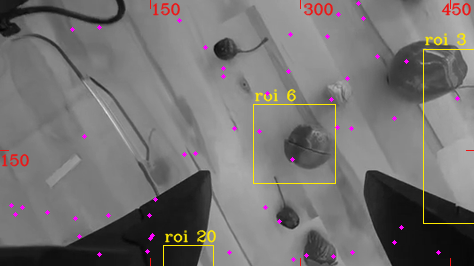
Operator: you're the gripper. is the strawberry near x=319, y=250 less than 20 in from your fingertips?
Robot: yes
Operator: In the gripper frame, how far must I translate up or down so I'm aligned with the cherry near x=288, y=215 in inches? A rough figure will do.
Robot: 5 down
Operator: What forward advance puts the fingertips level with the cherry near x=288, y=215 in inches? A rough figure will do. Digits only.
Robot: 6
